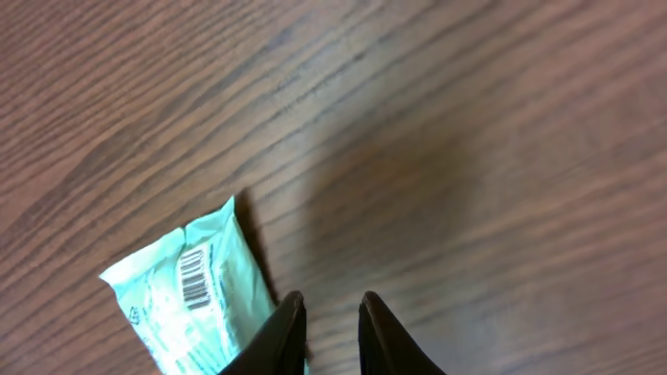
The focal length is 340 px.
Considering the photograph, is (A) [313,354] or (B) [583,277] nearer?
(B) [583,277]

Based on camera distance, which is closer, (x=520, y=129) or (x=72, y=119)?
(x=520, y=129)

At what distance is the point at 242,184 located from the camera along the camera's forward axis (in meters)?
0.162

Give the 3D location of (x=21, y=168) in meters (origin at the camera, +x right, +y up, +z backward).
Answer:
(-0.161, 0.009, -0.174)

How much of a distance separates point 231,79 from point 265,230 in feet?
0.238

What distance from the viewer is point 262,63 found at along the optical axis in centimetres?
15.1

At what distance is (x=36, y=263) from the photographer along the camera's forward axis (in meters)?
0.184

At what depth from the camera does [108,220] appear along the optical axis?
0.570 feet

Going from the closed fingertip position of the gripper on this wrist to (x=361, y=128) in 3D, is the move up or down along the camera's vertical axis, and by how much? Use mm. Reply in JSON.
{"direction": "up", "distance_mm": 60}

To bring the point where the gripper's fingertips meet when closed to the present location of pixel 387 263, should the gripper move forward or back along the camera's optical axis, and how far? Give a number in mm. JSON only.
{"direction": "forward", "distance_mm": 67}

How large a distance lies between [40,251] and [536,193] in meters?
0.253

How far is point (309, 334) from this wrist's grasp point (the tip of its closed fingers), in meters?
0.090

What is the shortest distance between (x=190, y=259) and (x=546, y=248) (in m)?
0.162

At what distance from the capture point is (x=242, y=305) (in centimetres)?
16.0

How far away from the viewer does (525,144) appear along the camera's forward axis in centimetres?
14.5

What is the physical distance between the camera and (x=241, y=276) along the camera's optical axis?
0.158 m

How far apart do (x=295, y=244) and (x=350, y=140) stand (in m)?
0.057

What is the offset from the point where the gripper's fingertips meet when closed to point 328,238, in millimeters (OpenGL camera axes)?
(-1, 10, -68)

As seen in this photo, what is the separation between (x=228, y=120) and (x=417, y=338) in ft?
0.459

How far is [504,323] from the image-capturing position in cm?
16.1

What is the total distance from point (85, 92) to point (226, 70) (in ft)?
0.237

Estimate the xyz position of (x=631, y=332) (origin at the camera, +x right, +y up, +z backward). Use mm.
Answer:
(139, -68, -155)

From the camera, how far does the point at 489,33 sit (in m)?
0.139

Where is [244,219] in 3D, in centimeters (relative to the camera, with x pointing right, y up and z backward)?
(-4.2, -1.6, -16.5)
